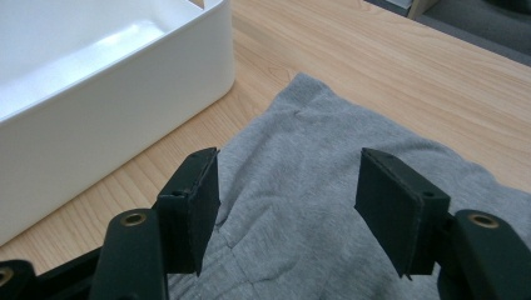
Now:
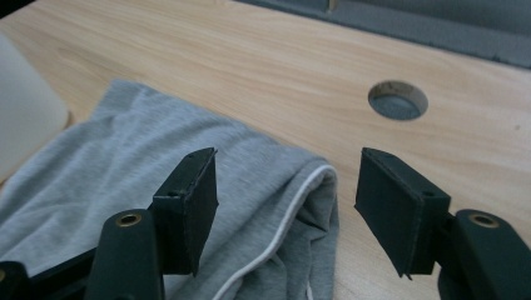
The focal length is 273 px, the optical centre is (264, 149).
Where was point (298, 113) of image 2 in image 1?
[473, 145]
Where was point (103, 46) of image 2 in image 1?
[247, 29]
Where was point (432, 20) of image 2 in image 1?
[518, 53]
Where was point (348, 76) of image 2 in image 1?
[525, 116]
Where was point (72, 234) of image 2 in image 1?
[286, 231]
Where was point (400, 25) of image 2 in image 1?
hidden
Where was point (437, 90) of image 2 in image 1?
out of view
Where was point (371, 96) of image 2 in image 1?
out of view
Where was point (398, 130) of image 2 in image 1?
out of view
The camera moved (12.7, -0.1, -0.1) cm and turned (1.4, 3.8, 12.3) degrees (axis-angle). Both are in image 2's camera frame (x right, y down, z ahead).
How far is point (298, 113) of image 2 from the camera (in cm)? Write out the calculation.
In image 1: (473, 145)
Lens distortion: small
With the camera's turn undone = (473, 145) rotated by (-1.4, -3.8, -12.3) degrees = (441, 111)
Shift in x = 441 - 298 = 143 px
Pixels from centre = 441 - 264 = 177 px
Depth = (focal length * move right - pixels from centre * move ahead) / shift = (273 * 12.7 - 177 * (-0.1)) / 143 = (3467.1 - (-17.7)) / 143 = 3484.8 / 143 = 24.4 cm
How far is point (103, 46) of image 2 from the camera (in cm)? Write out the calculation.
In image 1: (247, 29)
Lens distortion: small
With the camera's turn undone = (247, 29) rotated by (-1.4, -3.8, -12.3) degrees = (205, 44)
Shift in x = 205 - 103 = 102 px
Pixels from centre = 205 - 264 = -59 px
Depth = (focal length * move right - pixels from centre * move ahead) / shift = (273 * 12.7 - (-59) * (-0.1)) / 102 = (3467.1 - 5.9) / 102 = 3461.2 / 102 = 33.9 cm
